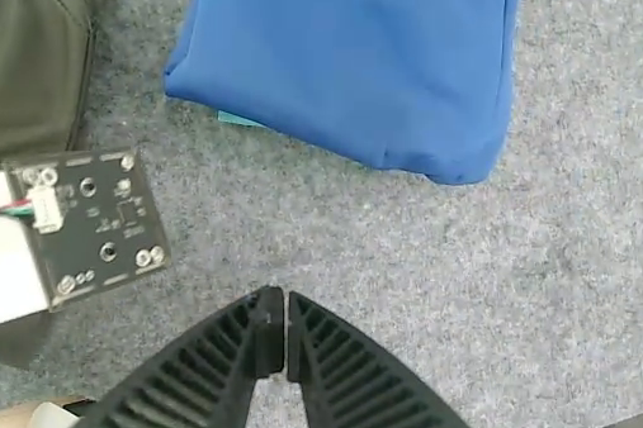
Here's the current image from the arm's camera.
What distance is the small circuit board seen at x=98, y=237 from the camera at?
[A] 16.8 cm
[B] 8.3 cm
[A] 16.8 cm
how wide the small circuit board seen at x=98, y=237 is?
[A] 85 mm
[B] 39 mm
[B] 39 mm
